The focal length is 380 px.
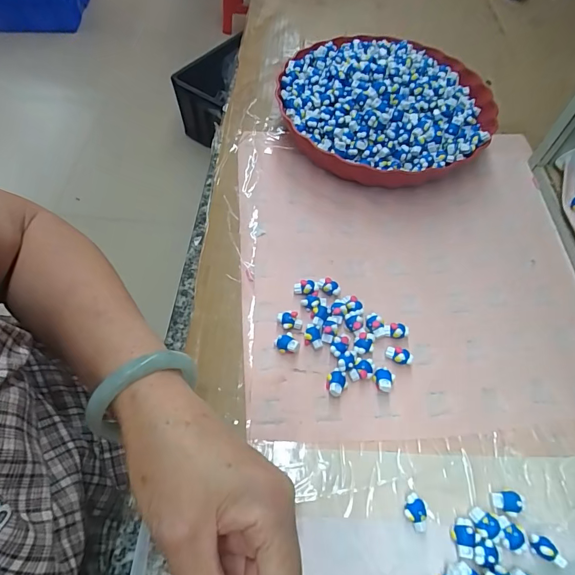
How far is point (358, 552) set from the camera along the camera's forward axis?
252 millimetres

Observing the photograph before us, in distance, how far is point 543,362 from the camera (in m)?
0.331

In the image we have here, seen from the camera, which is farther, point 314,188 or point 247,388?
point 314,188

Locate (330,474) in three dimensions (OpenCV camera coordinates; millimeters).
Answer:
(31, 133, 276)

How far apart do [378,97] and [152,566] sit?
43.8 cm

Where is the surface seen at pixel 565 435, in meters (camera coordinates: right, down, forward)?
(0.216, 0.115, 0.299)

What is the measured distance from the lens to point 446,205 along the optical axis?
1.380ft

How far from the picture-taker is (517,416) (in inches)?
11.96

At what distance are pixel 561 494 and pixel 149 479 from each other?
28.4 cm

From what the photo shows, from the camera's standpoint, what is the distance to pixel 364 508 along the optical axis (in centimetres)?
26.6

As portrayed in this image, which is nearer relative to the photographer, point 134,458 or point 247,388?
point 134,458

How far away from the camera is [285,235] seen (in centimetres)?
38.8

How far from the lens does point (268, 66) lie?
21.75 inches

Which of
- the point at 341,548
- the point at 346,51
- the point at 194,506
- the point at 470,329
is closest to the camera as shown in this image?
the point at 194,506

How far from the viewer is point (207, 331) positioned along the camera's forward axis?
1.086 feet

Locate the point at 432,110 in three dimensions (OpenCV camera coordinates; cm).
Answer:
(15.8, -19.3, 41.7)

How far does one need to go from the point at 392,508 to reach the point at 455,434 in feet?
0.244

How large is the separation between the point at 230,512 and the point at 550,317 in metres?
0.332

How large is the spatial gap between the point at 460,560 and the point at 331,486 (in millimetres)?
92

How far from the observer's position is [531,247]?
1.298 feet

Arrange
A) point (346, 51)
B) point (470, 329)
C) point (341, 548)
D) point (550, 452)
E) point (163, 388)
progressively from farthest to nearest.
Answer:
1. point (346, 51)
2. point (470, 329)
3. point (550, 452)
4. point (341, 548)
5. point (163, 388)

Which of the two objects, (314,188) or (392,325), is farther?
(314,188)

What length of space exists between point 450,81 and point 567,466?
1.380 feet
